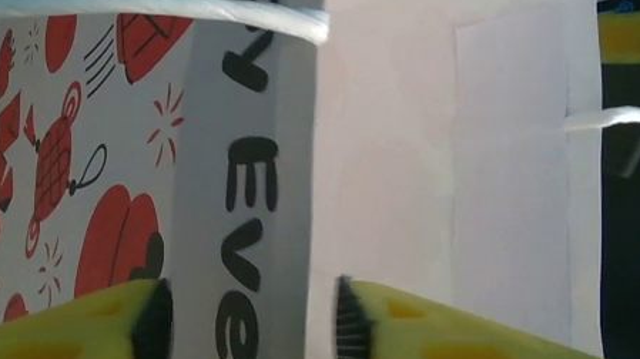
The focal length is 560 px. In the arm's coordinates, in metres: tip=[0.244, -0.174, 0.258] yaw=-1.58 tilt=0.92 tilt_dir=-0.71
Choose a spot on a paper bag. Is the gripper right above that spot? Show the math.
Paper bag: at (250, 165)
Spot straight below the gripper: (252, 308)
Gap right in the image ≈ -0.001 m
Gap up in the image ≈ 0.023 m
Image right, in the arm's axes = (cos(yaw), sin(yaw)) = (cos(-1.58), sin(-1.58)) = (-0.009, -1.000)
Image up, in the arm's axes = (-sin(yaw), cos(yaw)) = (1.000, -0.009)
Move = gap right · image right + gap up · image up = -0.001 · (-0.009, -1.000) + 0.023 · (1.000, -0.009) = (0.023, 0.001) m
Goal = tip + move = (0.244, -0.174) + (0.023, 0.001) = (0.267, -0.173) m
Distance to move = √(0.023² + 0.001²) = 0.023 m
Lined up (within 0.02 m)? 0.023 ≥ 0.02, so no
